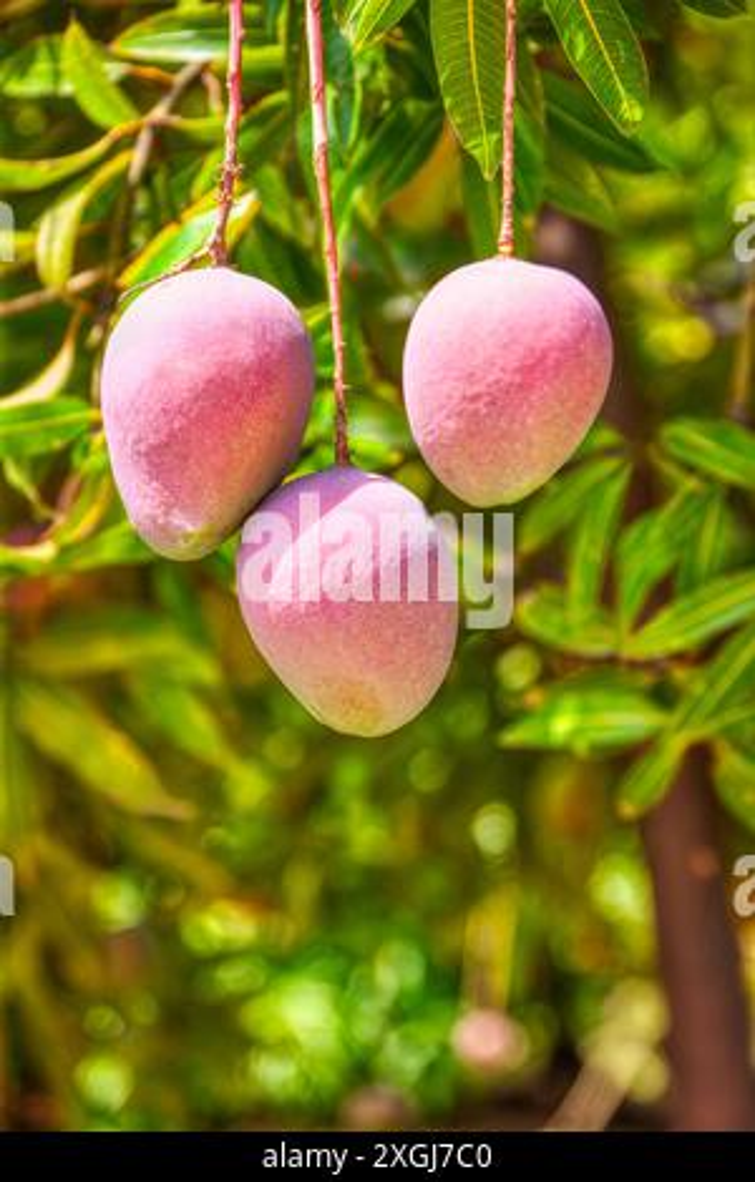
**Question:** Using depth, how far is the pink mango at column 205, row 406 from the point at column 564, row 373?
**Answer:** 139 mm.

**Question:** What's the depth of the pink mango at column 205, row 406 in this frame?
**Answer:** 1050 mm.

**Question:** Say the depth of the point at column 564, row 373.
**Answer:** 1052 mm.

**Question:** Depth of the point at column 129, row 368 from the viewer?
**Answer:** 1063 mm.

